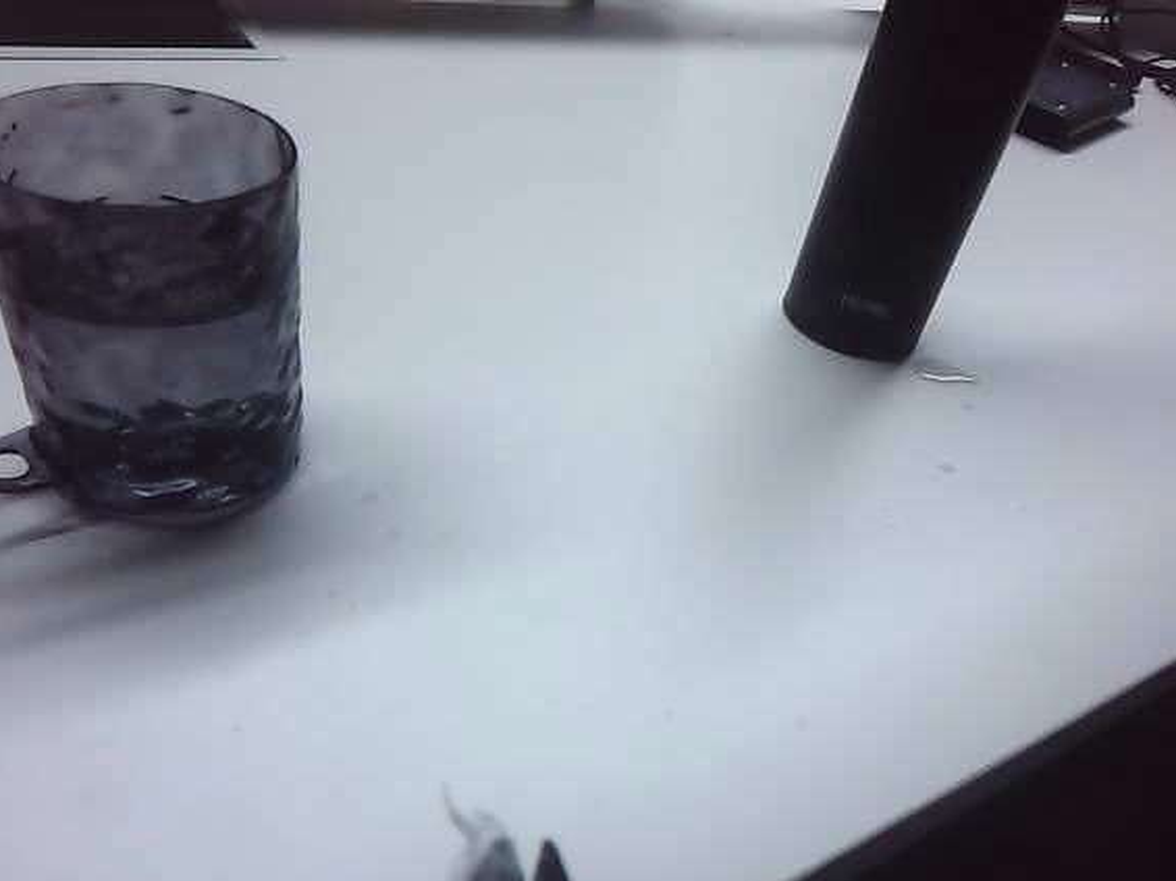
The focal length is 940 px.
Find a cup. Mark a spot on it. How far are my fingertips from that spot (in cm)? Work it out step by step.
Where the fingertips would meet: pixel (519, 879), depth ≈ 9.5 cm
Cup: pixel (129, 208), depth ≈ 20.6 cm
Ahead = object depth - fingertip depth = 20.6 - 9.5 = 11.1 cm
Right of the fingertips ≈ -9.6 cm
Down from the fingertips ≈ -10.2 cm
Distance = √(ahead² + right² + down²) = √(11.1² + (-9.6)² + (-10.2)²) = 17.9 cm
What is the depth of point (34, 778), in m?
0.207
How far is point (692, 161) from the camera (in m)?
0.563
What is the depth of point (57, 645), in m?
0.233
